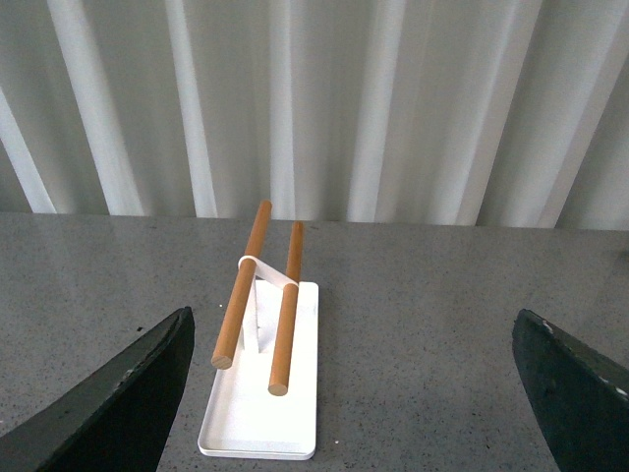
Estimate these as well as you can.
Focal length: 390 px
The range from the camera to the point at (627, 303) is 21.7 in.
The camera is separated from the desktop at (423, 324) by 19.3 in.
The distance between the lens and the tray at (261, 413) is 14.8 in.
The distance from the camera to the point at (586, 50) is 21.9 in.
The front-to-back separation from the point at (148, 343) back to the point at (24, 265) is 19.1 in.
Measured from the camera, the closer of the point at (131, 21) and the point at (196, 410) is the point at (196, 410).
